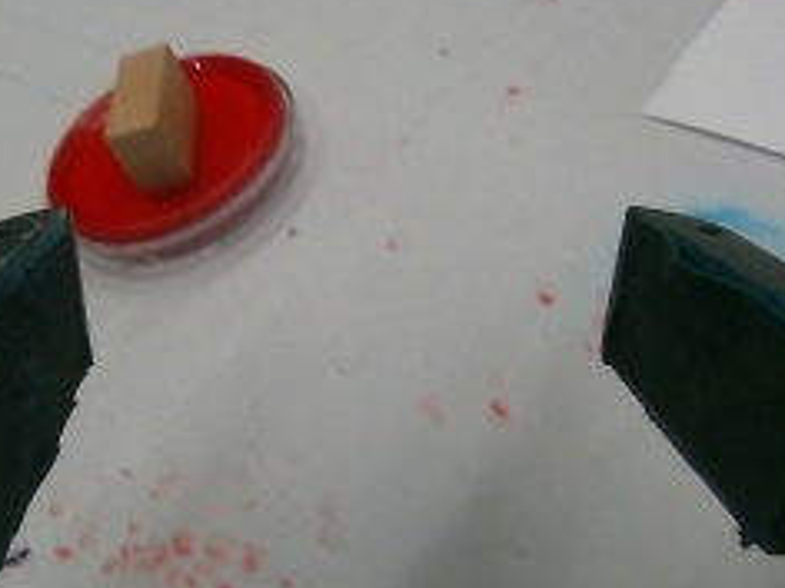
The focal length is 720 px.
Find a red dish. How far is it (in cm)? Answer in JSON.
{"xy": [237, 151], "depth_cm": 19.8}
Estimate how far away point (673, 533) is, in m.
0.124
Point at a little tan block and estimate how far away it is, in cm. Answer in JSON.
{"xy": [154, 117], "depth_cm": 17.8}
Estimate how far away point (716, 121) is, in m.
0.173
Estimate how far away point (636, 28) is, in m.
0.200
